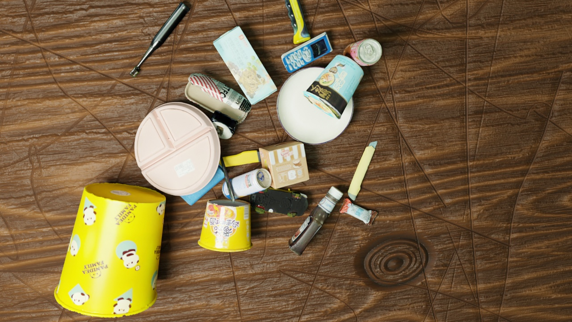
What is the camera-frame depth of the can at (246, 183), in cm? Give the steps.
Edge pixels: (223, 193), (270, 175)
Actual size parallel to the image plane ≈ 12.6 cm
Size in pixels = √((270 - 223)² + (193 - 175)²) = 50 px
Focal length ≈ 410 px
Depth = focal length × actual size / size in pixels = 410 × 12.6 / 50 = 103.3 cm
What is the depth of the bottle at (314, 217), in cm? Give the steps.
Edge pixels: (337, 189), (292, 251)
Actual size parallel to the image plane ≈ 20.1 cm
Size in pixels = √((337 - 292)² + (251 - 189)²) = 77 px
Depth = focal length × actual size / size in pixels = 410 × 20.1 / 77 = 107.0 cm
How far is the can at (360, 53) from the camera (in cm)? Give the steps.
Edge pixels: (343, 52), (382, 52)
Actual size parallel to the image plane ≈ 9.0 cm
Size in pixels = 382 - 343 = 39 px
Depth = focal length × actual size / size in pixels = 410 × 9.0 / 39 = 94.6 cm
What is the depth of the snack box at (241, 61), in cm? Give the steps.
Edge pixels: (224, 33), (265, 98)
Actual size parallel to the image plane ≈ 18.5 cm
Size in pixels = √((265 - 224)² + (98 - 33)²) = 77 px
Depth = focal length × actual size / size in pixels = 410 × 18.5 / 77 = 98.5 cm
